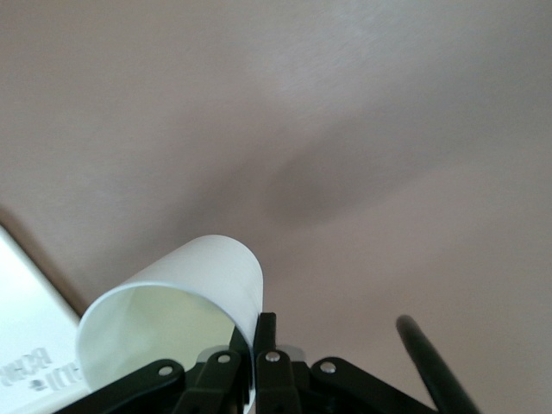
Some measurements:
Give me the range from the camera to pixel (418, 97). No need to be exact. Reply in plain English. Pixel (418, 97) appears at a camera distance of 10 inches.
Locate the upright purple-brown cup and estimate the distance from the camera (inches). I can't find the upright purple-brown cup in this picture.
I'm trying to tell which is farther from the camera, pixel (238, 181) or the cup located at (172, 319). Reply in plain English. Looking at pixel (238, 181) and the cup located at (172, 319), the one further back is pixel (238, 181).
